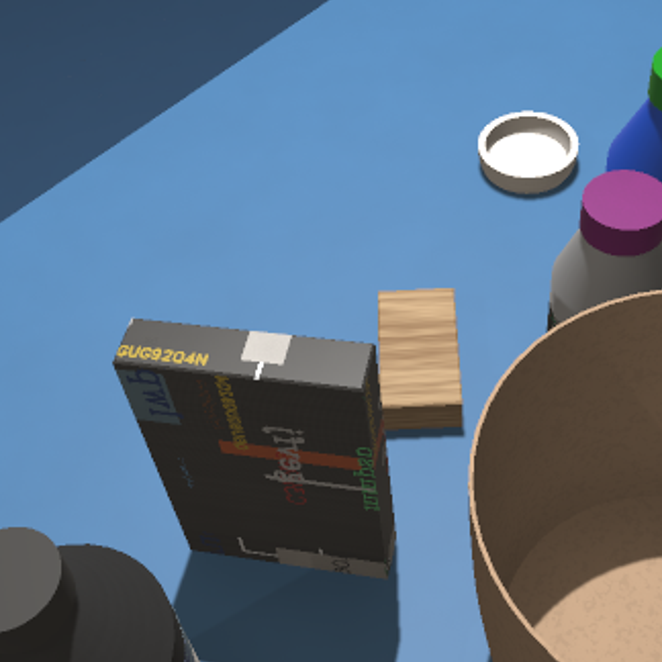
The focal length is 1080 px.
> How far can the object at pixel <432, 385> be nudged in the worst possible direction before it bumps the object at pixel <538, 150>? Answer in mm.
Approx. 86 millimetres
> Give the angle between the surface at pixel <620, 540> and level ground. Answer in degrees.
Approx. 0 degrees
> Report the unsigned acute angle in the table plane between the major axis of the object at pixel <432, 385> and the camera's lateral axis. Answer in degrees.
Approx. 89 degrees
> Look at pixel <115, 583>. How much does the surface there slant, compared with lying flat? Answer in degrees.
Approx. 54 degrees
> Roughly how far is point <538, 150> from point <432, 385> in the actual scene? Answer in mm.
Approx. 178 millimetres
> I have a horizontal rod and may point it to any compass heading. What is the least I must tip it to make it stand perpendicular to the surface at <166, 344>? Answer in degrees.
Approx. 90 degrees
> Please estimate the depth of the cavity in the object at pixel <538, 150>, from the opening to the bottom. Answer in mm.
Approx. 10 millimetres
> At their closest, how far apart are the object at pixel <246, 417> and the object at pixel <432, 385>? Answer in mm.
Approx. 51 millimetres
